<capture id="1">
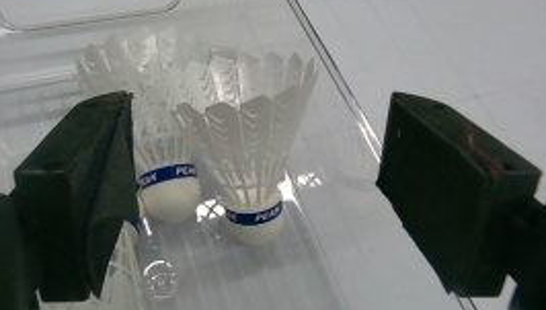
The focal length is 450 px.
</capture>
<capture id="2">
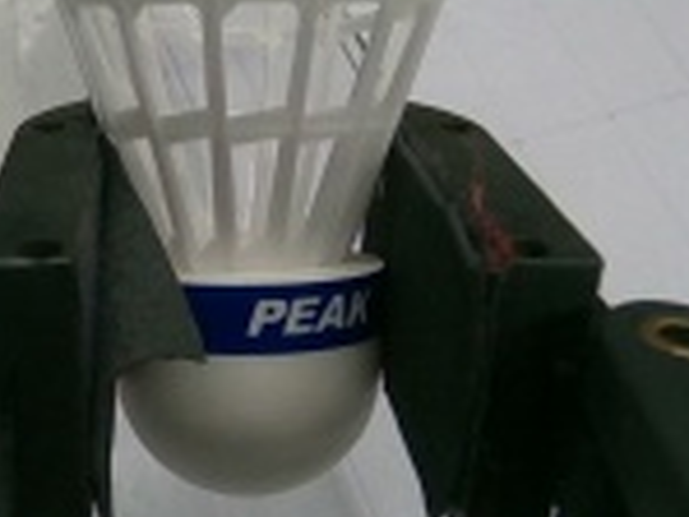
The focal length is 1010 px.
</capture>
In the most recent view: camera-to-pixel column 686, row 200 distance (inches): 11
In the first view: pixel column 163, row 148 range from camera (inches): 7
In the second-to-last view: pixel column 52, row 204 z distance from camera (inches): 3
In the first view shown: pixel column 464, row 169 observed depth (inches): 3
